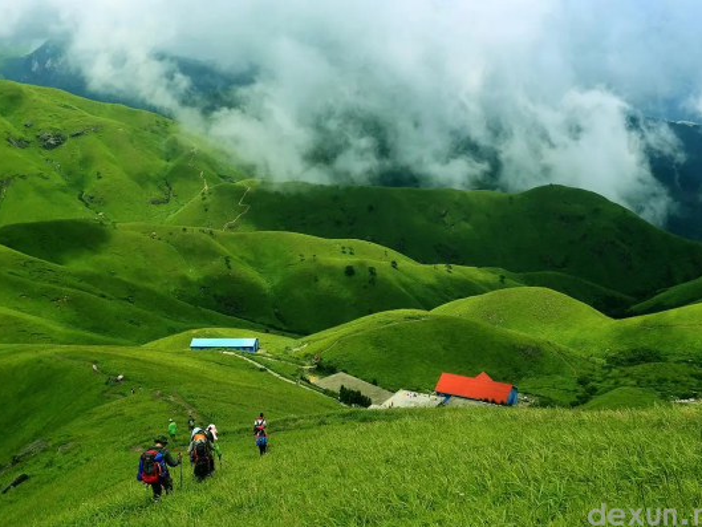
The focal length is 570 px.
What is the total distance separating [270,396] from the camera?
70.2 metres

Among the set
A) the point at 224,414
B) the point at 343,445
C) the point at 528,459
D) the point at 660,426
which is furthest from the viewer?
the point at 224,414

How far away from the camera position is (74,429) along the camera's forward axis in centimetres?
5664

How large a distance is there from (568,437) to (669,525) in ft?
27.5

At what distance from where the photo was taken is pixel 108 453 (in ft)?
156

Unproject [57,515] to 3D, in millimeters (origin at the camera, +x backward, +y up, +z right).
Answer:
(-32620, -14124, -16387)

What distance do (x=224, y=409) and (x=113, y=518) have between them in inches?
1378

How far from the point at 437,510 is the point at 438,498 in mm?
761

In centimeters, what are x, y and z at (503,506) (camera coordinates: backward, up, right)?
(-1268, -540, 339)

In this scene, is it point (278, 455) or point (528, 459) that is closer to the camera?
point (528, 459)

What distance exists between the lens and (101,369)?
73.3m

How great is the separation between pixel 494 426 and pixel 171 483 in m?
15.4

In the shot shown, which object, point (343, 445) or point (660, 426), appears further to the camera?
point (343, 445)

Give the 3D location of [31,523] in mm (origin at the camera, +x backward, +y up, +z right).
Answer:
(-35614, -15887, -19486)

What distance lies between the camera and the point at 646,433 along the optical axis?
57.7ft

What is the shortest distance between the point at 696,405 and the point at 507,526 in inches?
617

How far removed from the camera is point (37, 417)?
6594 cm

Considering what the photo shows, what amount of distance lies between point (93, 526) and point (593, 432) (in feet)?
65.0

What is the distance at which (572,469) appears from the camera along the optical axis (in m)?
14.2

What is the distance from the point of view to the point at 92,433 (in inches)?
2140

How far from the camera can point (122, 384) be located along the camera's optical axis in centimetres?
6909

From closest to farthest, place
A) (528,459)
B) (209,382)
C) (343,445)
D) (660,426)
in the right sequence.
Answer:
(528,459) → (660,426) → (343,445) → (209,382)
